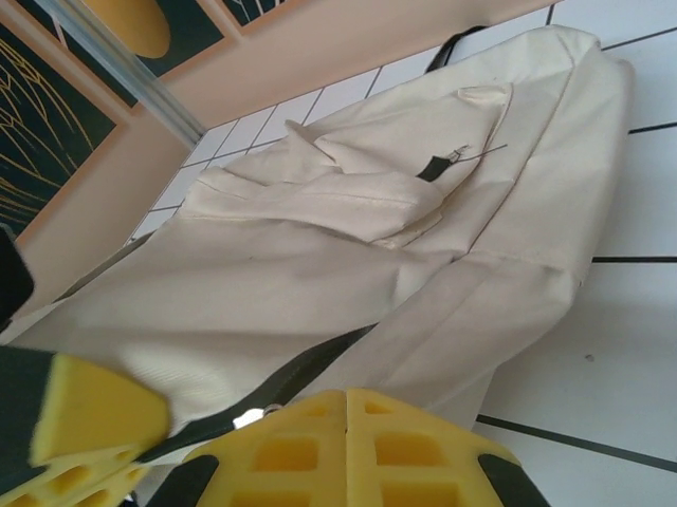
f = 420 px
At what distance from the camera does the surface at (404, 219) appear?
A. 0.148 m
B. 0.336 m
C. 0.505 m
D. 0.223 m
D

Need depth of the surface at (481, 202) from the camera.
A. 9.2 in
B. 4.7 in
A

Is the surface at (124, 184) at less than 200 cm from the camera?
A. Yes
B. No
A

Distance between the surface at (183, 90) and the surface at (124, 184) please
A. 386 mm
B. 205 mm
B

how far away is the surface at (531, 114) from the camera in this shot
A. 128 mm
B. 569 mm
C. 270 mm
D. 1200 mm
C

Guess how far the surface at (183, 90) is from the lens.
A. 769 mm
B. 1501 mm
A

